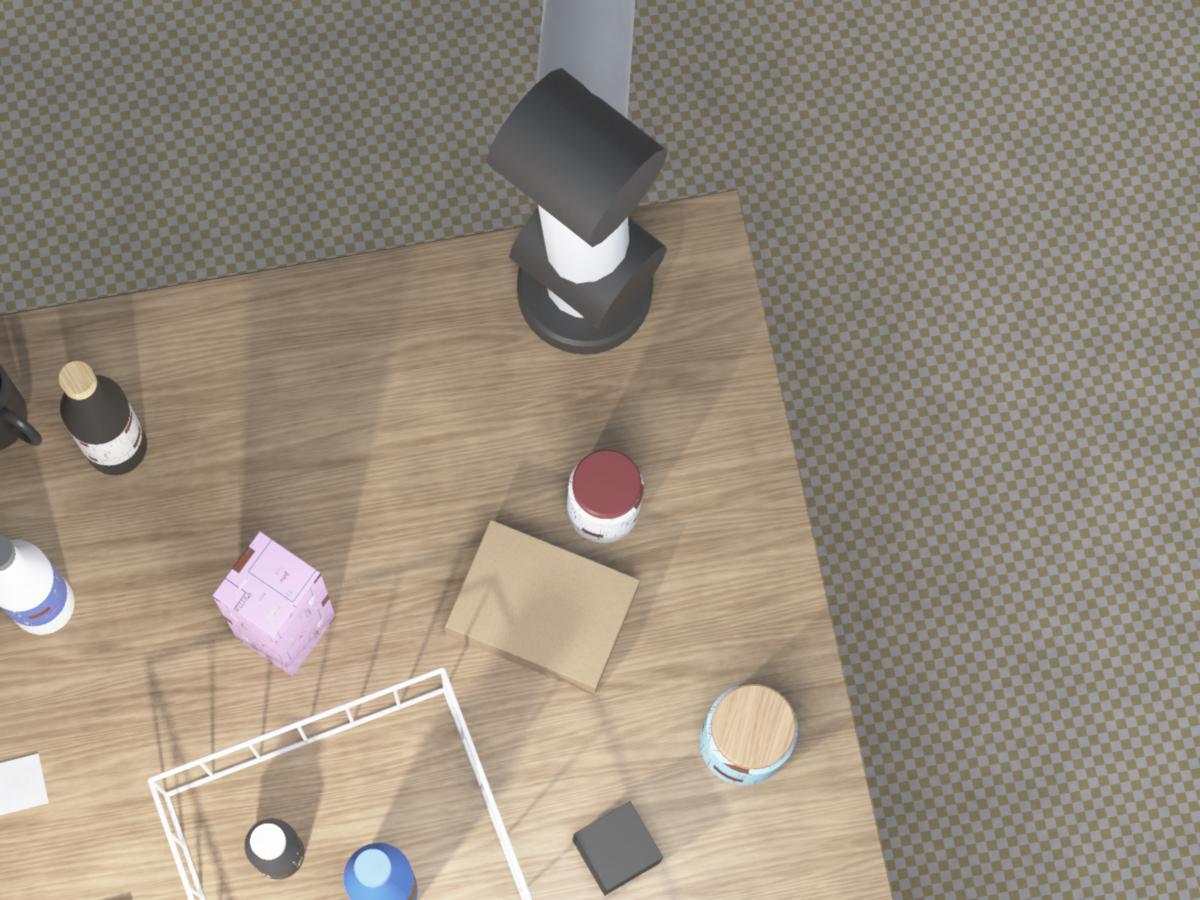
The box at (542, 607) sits 235 cm from the camera.
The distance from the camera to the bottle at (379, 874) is 210 cm.
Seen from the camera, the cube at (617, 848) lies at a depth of 228 cm.
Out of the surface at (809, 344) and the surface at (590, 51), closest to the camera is the surface at (590, 51).
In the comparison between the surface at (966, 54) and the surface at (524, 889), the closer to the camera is the surface at (524, 889).
